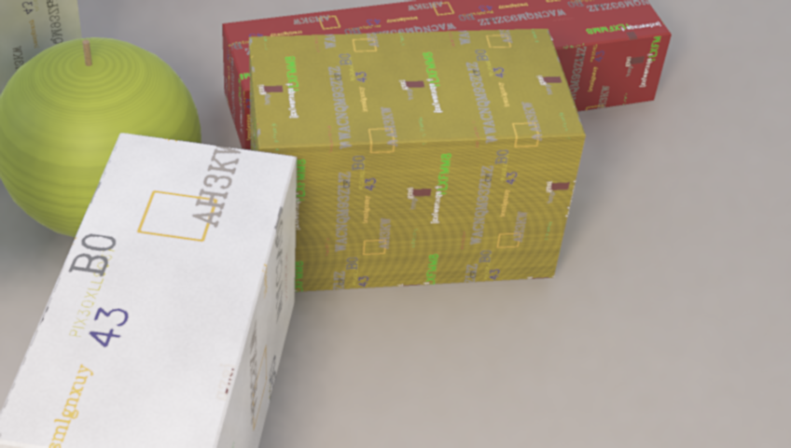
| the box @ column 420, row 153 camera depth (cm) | 46 |
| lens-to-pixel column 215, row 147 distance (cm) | 44 |
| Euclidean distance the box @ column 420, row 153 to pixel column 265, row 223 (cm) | 7 |
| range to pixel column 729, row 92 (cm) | 60 |
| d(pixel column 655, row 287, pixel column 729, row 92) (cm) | 14 |
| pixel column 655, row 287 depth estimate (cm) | 51 |
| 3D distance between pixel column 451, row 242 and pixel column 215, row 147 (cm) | 10 |
